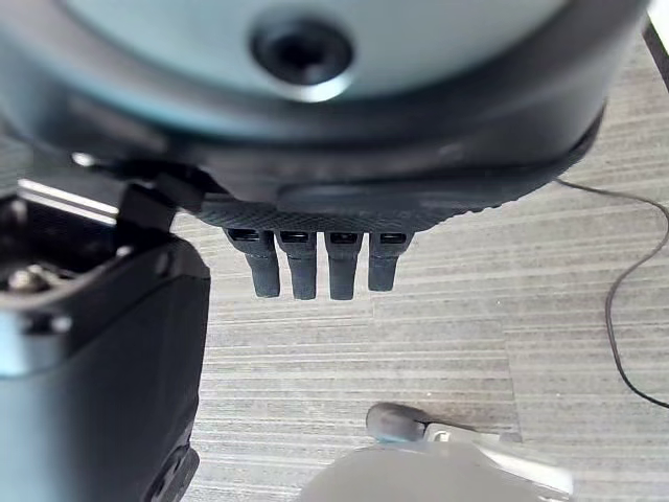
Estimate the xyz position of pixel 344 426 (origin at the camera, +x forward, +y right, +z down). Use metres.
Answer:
(0.597, 0.020, 0.311)

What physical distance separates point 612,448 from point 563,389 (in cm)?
11.0

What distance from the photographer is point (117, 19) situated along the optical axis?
1.62 inches

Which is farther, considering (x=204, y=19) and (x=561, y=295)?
(x=561, y=295)

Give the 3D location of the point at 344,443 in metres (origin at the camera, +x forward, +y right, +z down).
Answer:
(0.592, 0.020, 0.341)

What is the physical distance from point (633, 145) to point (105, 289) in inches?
32.92

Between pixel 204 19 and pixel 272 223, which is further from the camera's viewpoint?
pixel 272 223

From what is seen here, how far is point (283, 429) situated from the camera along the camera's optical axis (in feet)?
2.06

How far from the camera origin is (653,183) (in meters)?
0.57

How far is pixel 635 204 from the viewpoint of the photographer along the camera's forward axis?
56.6 cm

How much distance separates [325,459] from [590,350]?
508 mm

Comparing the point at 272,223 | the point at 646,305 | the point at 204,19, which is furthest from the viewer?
the point at 646,305

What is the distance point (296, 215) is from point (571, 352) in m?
0.65

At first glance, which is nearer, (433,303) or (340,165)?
(340,165)

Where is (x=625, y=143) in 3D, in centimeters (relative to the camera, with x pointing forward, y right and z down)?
(59.1, 55.1, -22.3)

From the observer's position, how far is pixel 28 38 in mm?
41

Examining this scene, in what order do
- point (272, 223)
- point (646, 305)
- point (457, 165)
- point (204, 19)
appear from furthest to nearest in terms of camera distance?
1. point (646, 305)
2. point (272, 223)
3. point (457, 165)
4. point (204, 19)

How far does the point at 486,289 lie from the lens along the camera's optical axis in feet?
1.94

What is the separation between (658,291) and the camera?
53.3 cm

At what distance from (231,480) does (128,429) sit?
715mm

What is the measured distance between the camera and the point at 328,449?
0.60 meters

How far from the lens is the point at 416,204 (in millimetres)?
74

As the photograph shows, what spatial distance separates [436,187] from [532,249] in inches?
24.73
